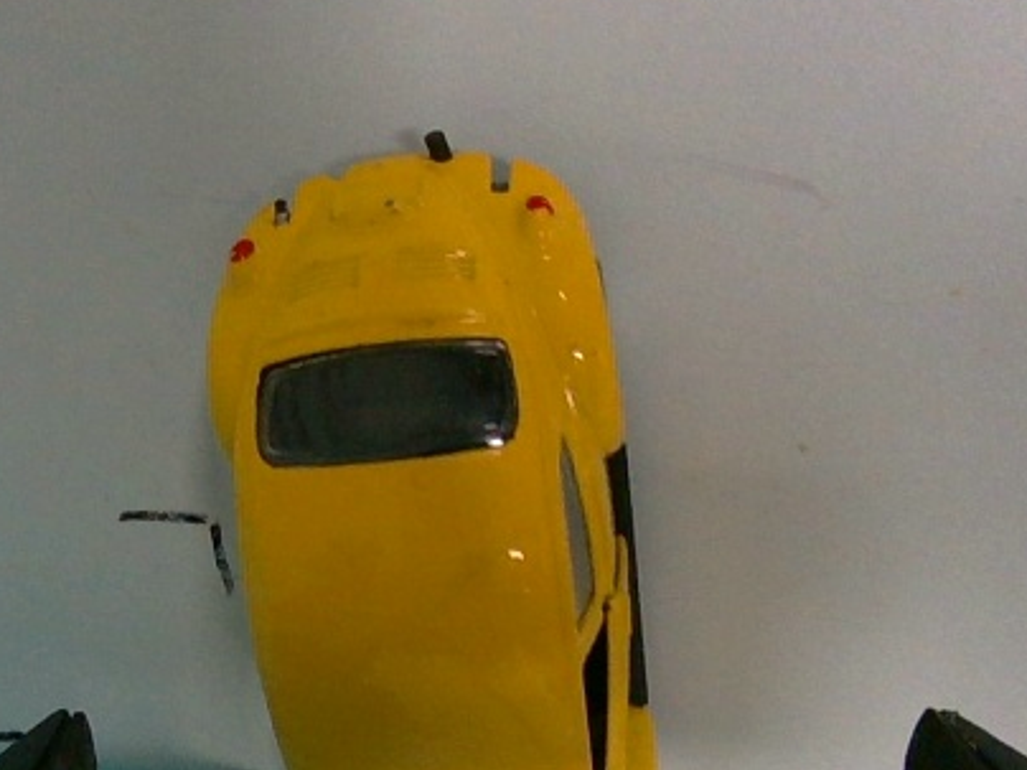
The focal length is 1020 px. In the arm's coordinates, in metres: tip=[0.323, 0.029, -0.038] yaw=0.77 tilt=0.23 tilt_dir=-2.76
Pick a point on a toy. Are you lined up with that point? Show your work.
Toy: at (413, 387)
Spot straight below the gripper: (481, 718)
Error right in the picture ~ -0.009 m
Error up in the picture ~ 0.034 m
Picture right, in the arm's axes = (cos(yaw), sin(yaw)) = (cos(0.77), sin(0.77)) = (0.718, 0.696)
Picture up, in the arm's axes = (-sin(yaw), cos(yaw)) = (-0.696, 0.718)
Move = error right * picture right + error up * picture up = -0.009 * (0.718, 0.696) + 0.034 * (-0.696, 0.718) = (-0.030, 0.018) m
Target = tip + move = (0.323, 0.029) + (-0.030, 0.018) = (0.293, 0.047) m
Distance to move = sqrt((-0.030)**2 + 0.018**2) = 0.035 m
Lined up (within 0.02 m)? 0.035 >= 0.02, so no
